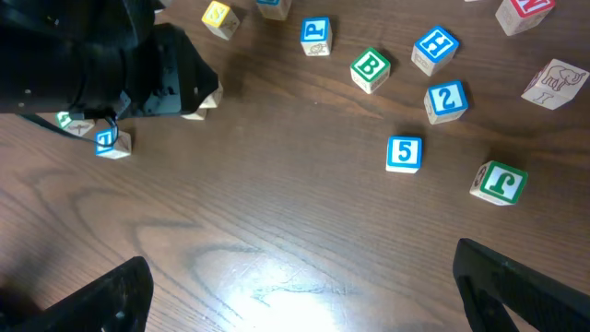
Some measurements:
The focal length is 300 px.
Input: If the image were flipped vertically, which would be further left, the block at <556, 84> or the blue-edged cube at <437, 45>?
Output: The blue-edged cube
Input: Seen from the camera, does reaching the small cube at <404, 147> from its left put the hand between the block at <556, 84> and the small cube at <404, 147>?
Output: No
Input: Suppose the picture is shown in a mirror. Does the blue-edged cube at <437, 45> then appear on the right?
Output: No
